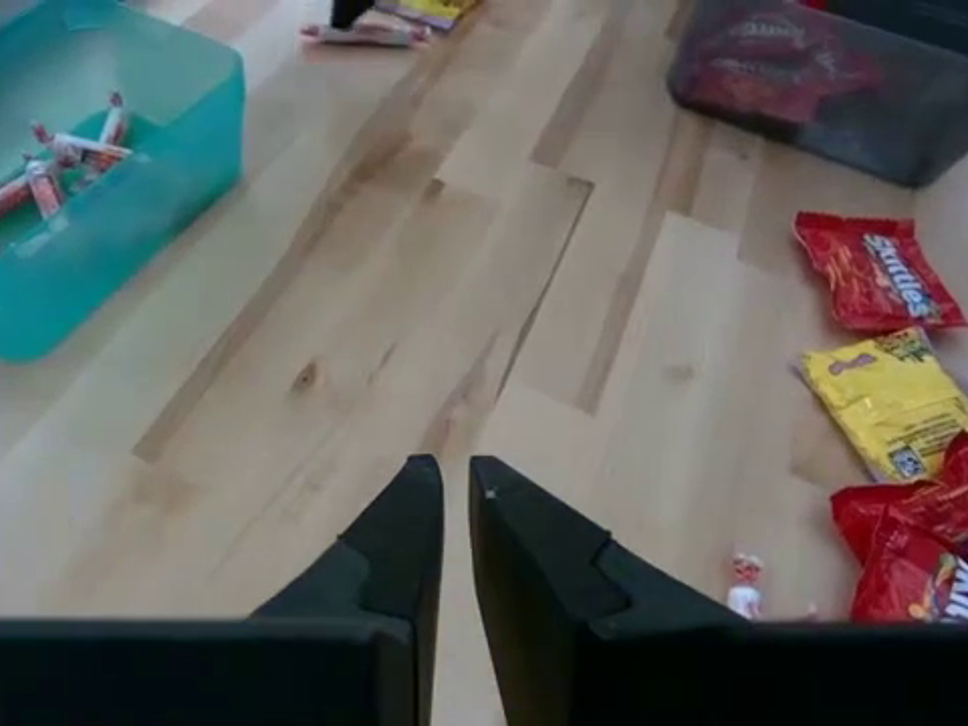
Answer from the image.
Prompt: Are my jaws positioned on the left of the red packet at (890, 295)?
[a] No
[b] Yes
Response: b

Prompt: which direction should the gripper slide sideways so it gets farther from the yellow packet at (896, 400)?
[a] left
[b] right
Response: a

